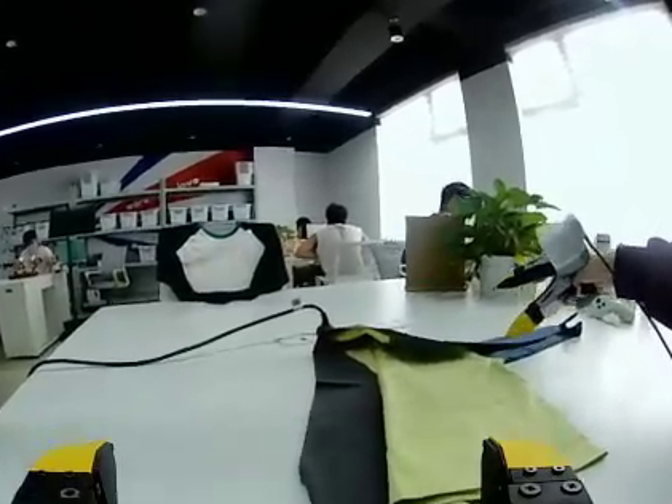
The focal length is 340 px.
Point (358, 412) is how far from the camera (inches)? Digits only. 12.5
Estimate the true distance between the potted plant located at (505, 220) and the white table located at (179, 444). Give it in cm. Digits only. 97.8
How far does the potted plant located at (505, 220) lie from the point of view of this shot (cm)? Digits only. 92.0
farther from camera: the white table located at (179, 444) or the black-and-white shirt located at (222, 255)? black-and-white shirt
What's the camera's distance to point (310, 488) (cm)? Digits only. 19.6
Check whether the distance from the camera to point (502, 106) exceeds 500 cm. No.
